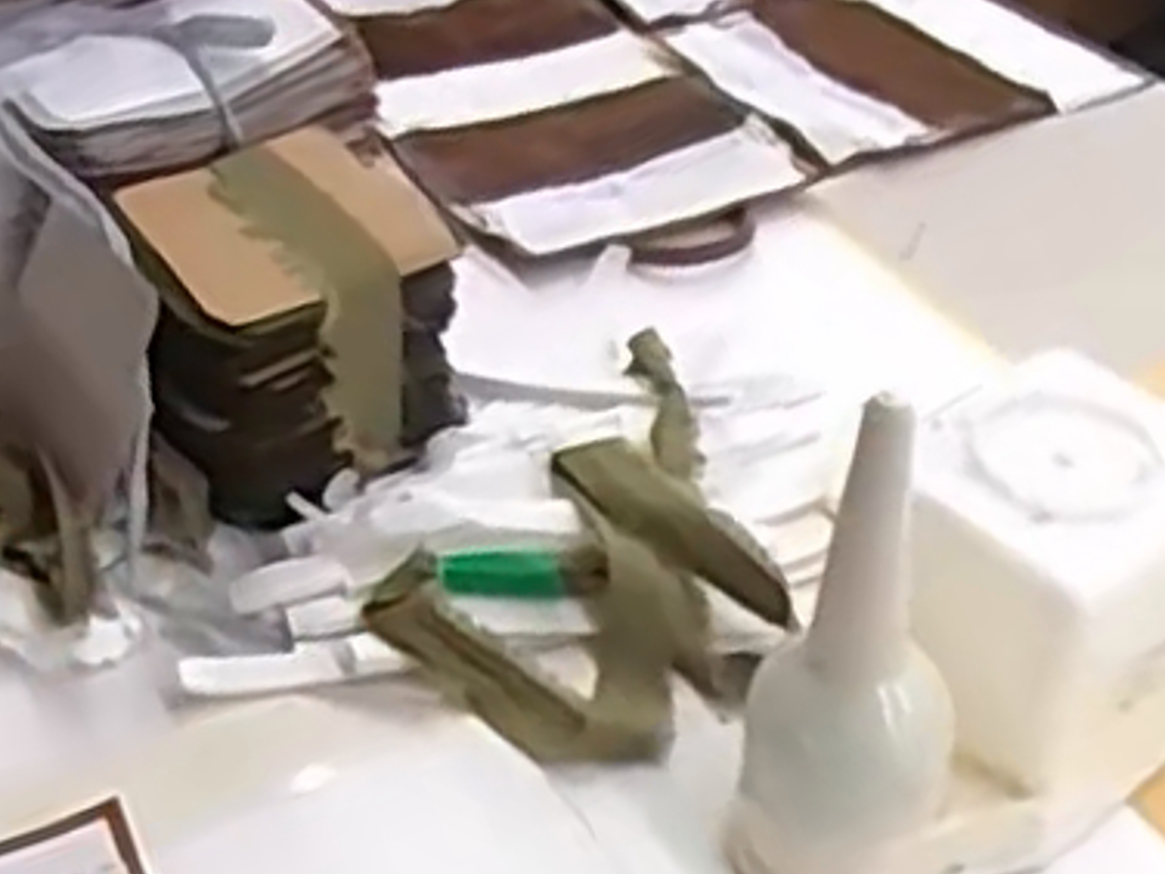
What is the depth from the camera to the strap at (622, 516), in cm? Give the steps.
Edges: (376, 638), (671, 354)
Physical size across the view ≈ 21.2 cm
Apparent size = √((671 - 376)² + (638 - 354)²) = 409 px
Focal length ≈ 1820 px
Depth = focal length · physical size / apparent size = 1820 · 21.2 / 409 = 94.3 cm
